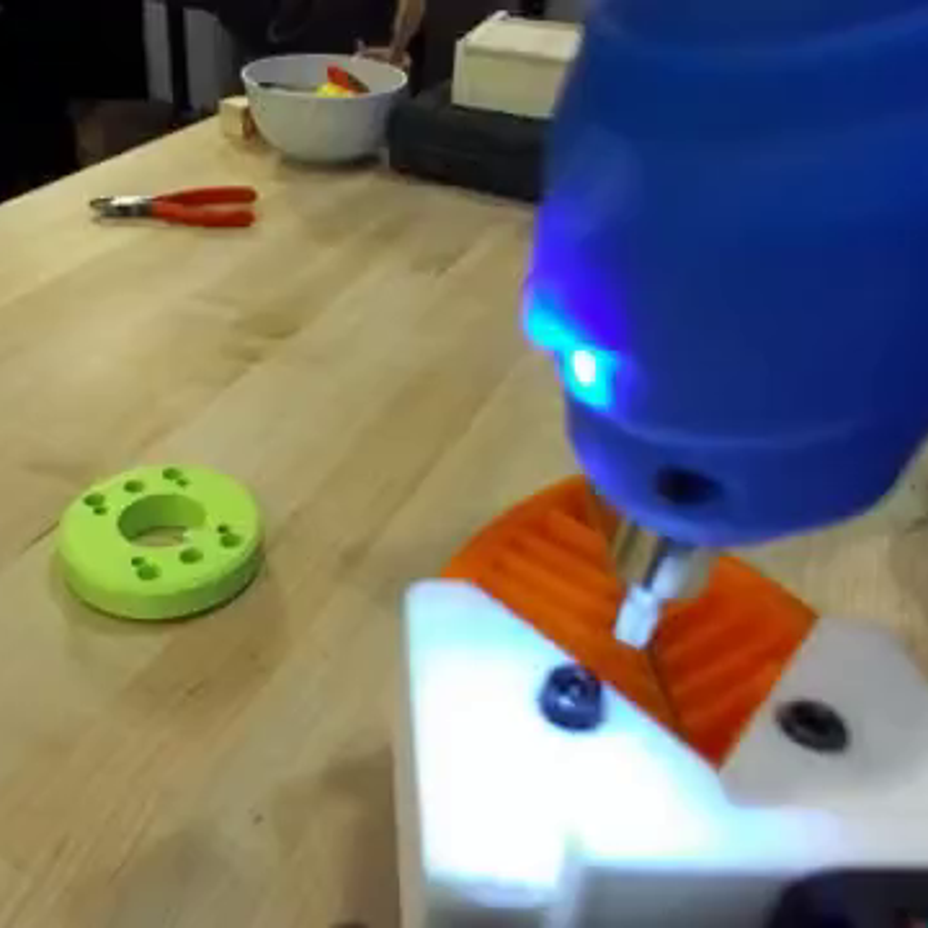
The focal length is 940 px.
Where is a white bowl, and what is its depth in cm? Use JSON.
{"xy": [326, 130], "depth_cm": 82.6}
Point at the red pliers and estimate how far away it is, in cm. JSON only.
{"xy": [181, 207], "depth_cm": 74.7}
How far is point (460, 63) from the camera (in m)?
0.818
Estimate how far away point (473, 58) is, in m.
0.812
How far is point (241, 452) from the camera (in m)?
0.493
